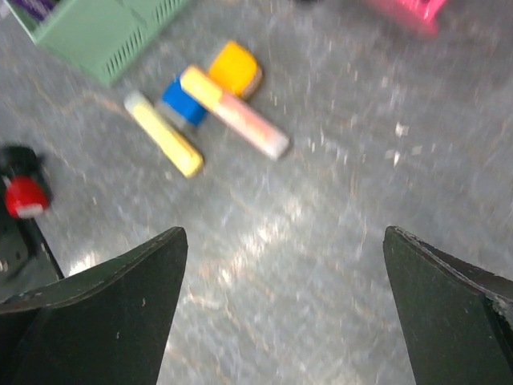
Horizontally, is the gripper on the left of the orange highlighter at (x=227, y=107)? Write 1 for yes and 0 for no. 0
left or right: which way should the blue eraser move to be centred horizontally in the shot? right
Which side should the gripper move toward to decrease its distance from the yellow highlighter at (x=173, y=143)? left
